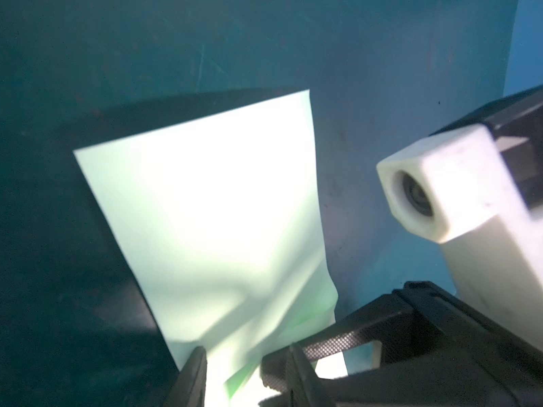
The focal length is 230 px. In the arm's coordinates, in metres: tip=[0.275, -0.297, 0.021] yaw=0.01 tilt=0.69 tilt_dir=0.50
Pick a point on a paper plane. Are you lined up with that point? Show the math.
Paper plane: at (206, 211)
Where the gripper would land, going straight down: (230, 332)
Error right in the image ≈ -0.010 m
Error up in the image ≈ 0.052 m
Image right, in the arm's axes = (cos(yaw), sin(yaw)) = (cos(0.01), sin(0.01)) = (1.000, 0.010)
Image up, in the arm's axes = (-sin(yaw), cos(yaw)) = (-0.010, 1.000)
Move = error right × image right + error up × image up = -0.010 × (1.000, 0.010) + 0.052 × (-0.010, 1.000) = (-0.011, 0.052) m
Goal = tip + move = (0.275, -0.297) + (-0.011, 0.052) = (0.264, -0.245) m
Distance to move = √((-0.011)² + 0.052²) = 0.053 m
Lined up (within 0.02 m)? 0.053 ≥ 0.02, so no
